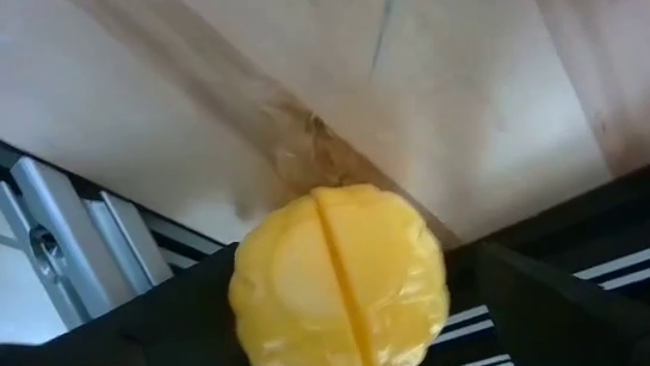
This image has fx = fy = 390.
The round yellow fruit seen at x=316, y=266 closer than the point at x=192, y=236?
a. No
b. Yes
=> b
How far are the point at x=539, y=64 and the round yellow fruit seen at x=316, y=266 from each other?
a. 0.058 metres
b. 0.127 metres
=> a
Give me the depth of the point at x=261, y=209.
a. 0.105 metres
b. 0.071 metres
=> a
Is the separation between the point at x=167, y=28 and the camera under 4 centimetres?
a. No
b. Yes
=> a
